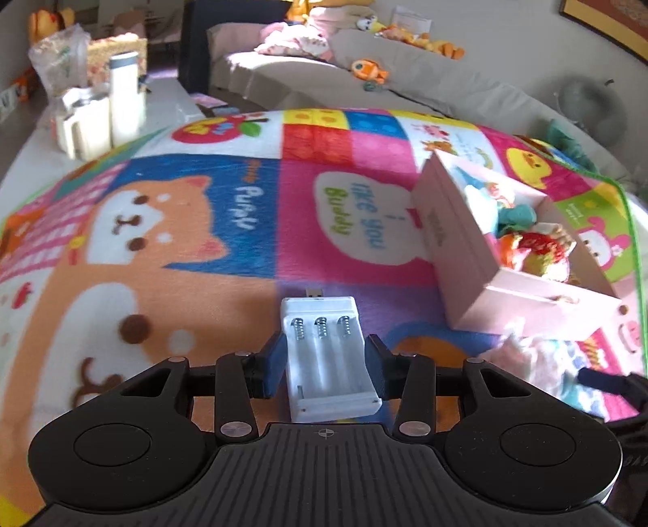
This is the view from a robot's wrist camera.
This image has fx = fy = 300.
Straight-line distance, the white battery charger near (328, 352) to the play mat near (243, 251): 0.112 m.
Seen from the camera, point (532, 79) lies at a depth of 0.910 m.
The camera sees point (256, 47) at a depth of 1.558 m.
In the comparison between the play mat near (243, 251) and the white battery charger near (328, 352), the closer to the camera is the white battery charger.
